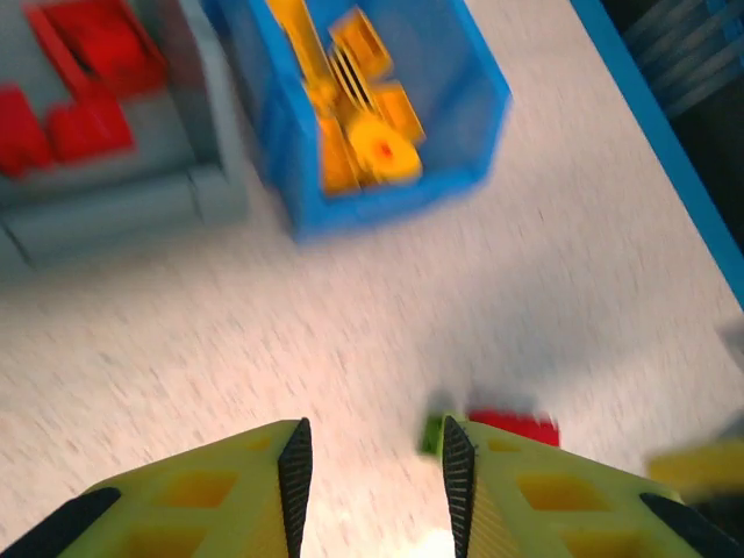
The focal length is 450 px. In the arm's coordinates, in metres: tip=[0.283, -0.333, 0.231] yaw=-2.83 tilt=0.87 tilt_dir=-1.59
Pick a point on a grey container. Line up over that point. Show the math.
Grey container: at (181, 180)
Spot straight below the gripper: (253, 436)
Offset right in the image ≈ -0.061 m
Offset up in the image ≈ 0.140 m
Image right, in the arm's axes = (cos(yaw), sin(yaw)) = (cos(-2.83), sin(-2.83)) = (-0.952, -0.307)
Image up, in the arm's axes = (-sin(yaw), cos(yaw)) = (0.307, -0.952)
Move = offset right × image right + offset up × image up = -0.061 × (-0.952, -0.307) + 0.140 × (0.307, -0.952) = (0.101, -0.115) m
New position = tip + move = (0.283, -0.333) + (0.101, -0.115) = (0.384, -0.448) m
Length of the move = √(0.101² + (-0.115)²) = 0.153 m
Lined up before the move (within 0.02 m)? 0.153 ≥ 0.02, so no
